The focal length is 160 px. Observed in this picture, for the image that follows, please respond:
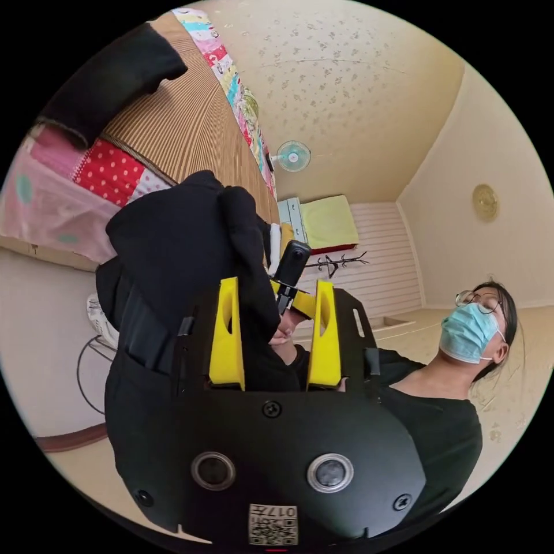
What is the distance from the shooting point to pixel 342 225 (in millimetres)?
3222

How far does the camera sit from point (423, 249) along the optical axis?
2835mm

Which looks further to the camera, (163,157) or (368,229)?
(368,229)

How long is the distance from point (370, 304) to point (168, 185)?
12.753ft

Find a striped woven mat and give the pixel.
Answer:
(190, 121)

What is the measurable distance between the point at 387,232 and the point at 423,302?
193.1cm

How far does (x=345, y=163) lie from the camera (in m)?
2.339

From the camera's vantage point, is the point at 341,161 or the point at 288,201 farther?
the point at 288,201

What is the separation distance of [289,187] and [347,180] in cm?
120.5

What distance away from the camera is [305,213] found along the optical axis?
3.394 metres

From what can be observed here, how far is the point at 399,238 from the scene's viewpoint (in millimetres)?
3262

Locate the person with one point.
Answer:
(444,415)

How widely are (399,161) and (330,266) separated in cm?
266.8

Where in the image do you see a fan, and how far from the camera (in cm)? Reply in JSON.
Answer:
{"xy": [293, 156], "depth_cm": 182.0}

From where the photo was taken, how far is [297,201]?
327.2cm

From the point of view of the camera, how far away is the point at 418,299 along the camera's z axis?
10.101ft

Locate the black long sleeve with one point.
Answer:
(173, 248)

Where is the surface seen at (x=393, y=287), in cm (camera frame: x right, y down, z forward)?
(263.9, 9.2, 322.8)

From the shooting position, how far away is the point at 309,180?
2.828 metres

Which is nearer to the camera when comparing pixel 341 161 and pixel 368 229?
pixel 341 161

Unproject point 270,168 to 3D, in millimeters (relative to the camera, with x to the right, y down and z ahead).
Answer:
(-136, -1659, 2012)
